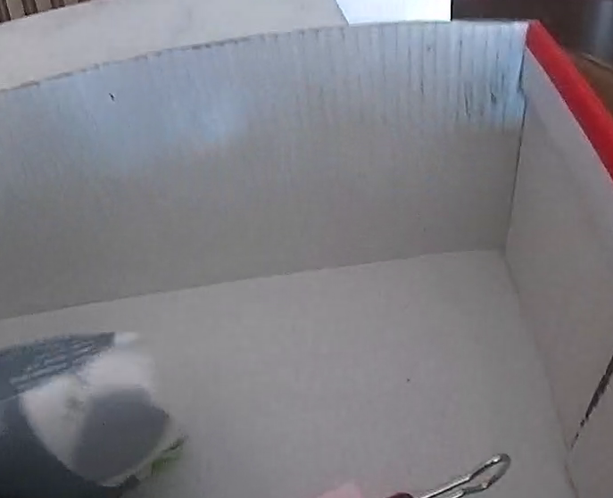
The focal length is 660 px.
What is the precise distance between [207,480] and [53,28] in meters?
0.451

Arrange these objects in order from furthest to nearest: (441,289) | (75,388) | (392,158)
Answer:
1. (441,289)
2. (392,158)
3. (75,388)

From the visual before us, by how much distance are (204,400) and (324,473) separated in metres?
0.054

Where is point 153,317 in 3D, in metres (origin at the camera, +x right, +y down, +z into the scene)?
(-0.063, 0.027, 0.270)

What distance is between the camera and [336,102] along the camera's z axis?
226 mm

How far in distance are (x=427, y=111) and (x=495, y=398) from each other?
0.346 ft

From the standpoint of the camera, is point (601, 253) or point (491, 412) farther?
point (491, 412)

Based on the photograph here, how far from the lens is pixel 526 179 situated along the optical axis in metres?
0.236

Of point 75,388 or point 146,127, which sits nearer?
point 75,388

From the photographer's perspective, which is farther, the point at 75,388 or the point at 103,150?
the point at 103,150

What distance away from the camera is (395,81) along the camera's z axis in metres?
0.221

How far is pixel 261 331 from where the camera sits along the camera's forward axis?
0.851ft

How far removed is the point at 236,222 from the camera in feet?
0.849

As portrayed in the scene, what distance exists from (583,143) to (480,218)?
0.302 ft

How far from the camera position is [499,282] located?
0.265m

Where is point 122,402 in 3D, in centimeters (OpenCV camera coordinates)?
(-4.8, 3.8, 16.4)

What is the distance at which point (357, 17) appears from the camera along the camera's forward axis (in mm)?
1270

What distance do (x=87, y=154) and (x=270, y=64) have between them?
0.073 m

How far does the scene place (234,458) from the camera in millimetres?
221

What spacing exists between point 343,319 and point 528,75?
0.383 feet

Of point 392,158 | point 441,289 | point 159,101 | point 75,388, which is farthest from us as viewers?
point 441,289

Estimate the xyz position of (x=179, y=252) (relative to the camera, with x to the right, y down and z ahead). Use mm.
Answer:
(-51, 0, 265)

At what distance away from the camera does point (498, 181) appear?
0.828 feet
